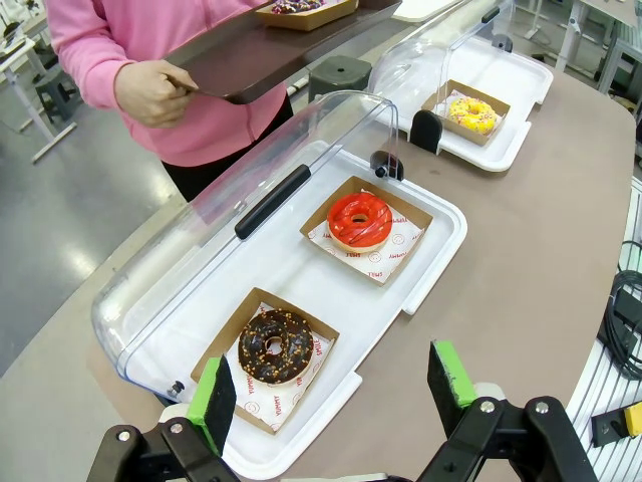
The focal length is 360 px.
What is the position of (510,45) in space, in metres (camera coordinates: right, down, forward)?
(0.478, -0.506, 0.733)

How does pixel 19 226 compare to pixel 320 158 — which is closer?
pixel 320 158

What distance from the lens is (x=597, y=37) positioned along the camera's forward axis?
2.514 m

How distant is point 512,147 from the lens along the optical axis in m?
0.566

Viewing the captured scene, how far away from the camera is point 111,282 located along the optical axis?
0.330 meters

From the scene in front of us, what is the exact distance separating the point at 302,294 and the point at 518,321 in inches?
11.70

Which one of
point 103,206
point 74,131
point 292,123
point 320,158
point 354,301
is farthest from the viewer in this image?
point 74,131

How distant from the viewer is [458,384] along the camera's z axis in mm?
106

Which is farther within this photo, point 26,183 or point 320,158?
point 26,183

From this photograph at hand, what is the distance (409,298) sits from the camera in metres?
0.443

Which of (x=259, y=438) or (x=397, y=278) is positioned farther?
(x=397, y=278)

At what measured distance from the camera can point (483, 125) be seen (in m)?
0.592

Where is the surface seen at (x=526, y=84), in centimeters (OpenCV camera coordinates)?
(47.7, -37.4, 69.3)

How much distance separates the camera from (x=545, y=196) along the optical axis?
0.537 meters

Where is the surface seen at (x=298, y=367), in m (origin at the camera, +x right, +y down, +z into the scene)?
(-0.026, 0.139, 0.404)

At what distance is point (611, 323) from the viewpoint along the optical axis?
1.723ft

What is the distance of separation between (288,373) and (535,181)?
1.681 ft

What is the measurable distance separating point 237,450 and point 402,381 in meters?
0.215

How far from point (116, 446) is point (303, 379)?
35.8 centimetres

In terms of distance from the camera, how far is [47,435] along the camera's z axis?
46.65 inches

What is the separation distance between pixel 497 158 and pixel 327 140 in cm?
35.6

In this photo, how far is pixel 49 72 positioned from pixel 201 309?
3.505m

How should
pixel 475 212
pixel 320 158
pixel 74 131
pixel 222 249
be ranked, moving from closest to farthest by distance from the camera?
1. pixel 222 249
2. pixel 320 158
3. pixel 475 212
4. pixel 74 131
